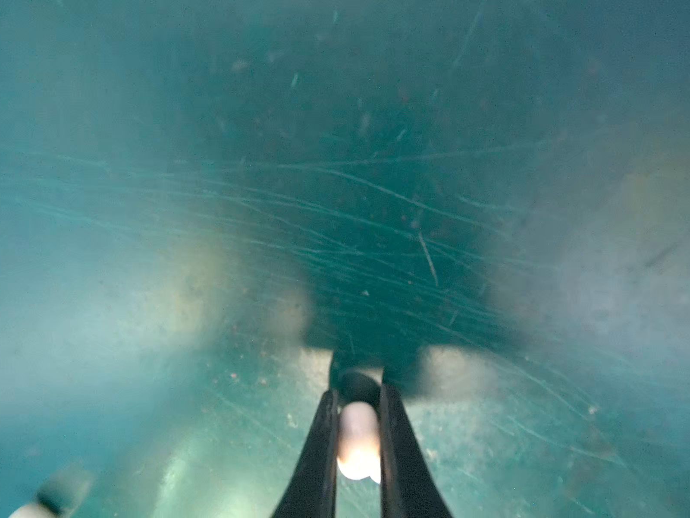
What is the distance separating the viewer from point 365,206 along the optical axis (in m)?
0.076

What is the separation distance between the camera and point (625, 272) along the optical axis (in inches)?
2.83

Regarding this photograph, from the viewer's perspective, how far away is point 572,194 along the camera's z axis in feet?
0.219

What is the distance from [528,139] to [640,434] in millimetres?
91

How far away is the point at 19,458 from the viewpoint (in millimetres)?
149

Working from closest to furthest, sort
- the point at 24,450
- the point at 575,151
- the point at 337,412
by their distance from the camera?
the point at 575,151 → the point at 337,412 → the point at 24,450

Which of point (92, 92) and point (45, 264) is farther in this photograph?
point (45, 264)

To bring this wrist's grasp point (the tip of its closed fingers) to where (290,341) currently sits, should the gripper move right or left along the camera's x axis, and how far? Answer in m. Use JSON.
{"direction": "left", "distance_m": 0.018}

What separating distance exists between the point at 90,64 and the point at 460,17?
0.301ft

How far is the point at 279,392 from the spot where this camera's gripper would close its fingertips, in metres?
0.025

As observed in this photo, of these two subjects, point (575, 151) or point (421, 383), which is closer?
point (575, 151)

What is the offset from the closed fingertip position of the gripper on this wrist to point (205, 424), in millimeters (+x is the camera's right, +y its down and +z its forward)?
(-55, 16, 21)

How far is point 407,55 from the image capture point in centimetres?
6.1

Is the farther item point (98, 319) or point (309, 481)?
point (98, 319)

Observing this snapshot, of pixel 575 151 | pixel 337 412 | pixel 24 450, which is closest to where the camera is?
pixel 575 151

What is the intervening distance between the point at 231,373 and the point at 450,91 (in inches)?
4.18

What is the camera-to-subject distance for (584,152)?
6.3 centimetres

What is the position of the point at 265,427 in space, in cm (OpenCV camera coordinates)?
(-3.0, 5.8, 11.4)

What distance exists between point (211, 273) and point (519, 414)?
4.12 inches

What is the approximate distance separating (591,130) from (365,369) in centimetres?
8.4

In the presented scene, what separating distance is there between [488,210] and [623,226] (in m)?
0.031

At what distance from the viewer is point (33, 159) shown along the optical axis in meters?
0.086

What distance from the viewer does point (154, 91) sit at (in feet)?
0.238

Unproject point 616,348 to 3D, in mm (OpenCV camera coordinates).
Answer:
(74, 23, 80)

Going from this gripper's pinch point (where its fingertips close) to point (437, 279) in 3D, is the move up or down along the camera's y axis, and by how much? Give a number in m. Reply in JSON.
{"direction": "up", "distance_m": 0.038}

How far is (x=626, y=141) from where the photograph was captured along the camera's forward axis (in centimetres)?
6.1

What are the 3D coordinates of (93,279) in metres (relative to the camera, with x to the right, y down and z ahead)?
(-0.085, 0.006, 0.100)
